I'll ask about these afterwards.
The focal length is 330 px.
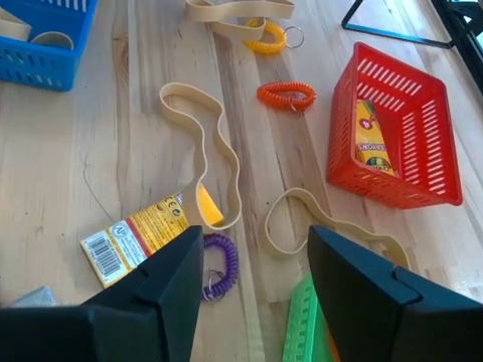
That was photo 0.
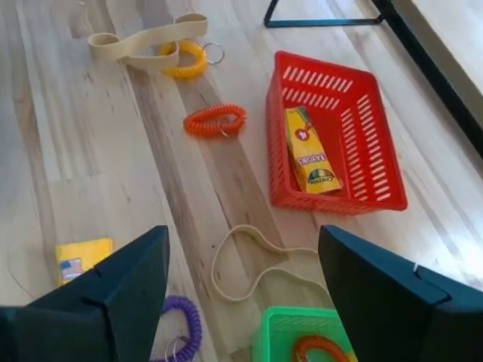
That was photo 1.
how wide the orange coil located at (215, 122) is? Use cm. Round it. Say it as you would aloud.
Three centimetres.
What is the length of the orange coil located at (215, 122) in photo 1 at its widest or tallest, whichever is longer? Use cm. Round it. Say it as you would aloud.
Six centimetres.
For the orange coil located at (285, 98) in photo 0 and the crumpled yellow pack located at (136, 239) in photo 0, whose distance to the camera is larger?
The orange coil.
